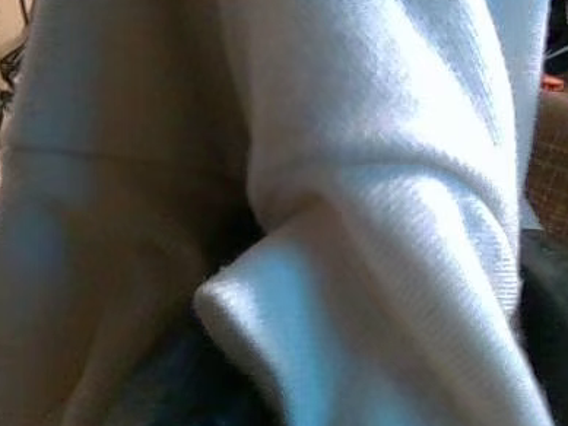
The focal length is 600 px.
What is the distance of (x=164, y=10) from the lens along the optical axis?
0.084 metres

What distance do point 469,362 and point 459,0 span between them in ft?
0.120

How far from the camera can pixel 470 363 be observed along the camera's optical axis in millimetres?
55

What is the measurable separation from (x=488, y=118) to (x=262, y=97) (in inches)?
1.00

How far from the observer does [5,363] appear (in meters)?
0.092

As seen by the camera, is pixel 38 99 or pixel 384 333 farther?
pixel 38 99

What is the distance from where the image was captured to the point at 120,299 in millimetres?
91

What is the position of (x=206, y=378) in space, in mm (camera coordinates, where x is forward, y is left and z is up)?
(66, 8, -18)

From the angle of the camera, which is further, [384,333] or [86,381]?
[86,381]

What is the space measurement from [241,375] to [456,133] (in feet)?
0.112

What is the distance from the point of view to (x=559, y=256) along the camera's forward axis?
0.070 m

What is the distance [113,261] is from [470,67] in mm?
60

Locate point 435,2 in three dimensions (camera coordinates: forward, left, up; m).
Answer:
(0.059, -0.016, 0.022)

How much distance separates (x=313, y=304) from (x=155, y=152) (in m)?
0.042

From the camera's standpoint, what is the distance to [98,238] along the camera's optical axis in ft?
0.306

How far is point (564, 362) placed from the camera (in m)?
0.061

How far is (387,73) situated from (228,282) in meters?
0.028

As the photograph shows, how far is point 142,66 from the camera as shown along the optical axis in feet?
0.287

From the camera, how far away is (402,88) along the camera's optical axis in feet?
0.197

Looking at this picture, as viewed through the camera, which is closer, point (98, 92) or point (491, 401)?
point (491, 401)

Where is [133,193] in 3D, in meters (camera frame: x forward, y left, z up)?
(0.093, 0.023, 0.003)
